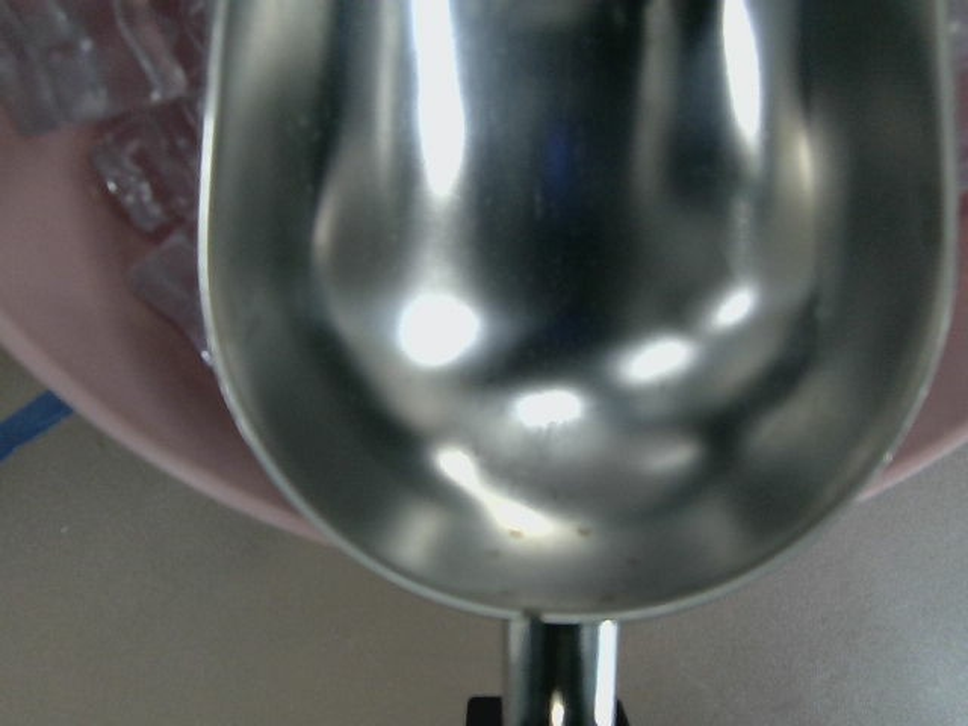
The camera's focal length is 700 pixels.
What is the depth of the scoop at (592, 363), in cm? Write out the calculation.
Actual size ~ 10.8 cm
Edges: (215, 363), (933, 363)
Apparent size = 933 - 215 = 718 px
Depth = focal length * actual size / apparent size = 700 * 10.8 / 718 = 10.5 cm
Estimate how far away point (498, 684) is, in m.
0.278
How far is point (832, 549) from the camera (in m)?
0.261
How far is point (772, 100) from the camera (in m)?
0.107
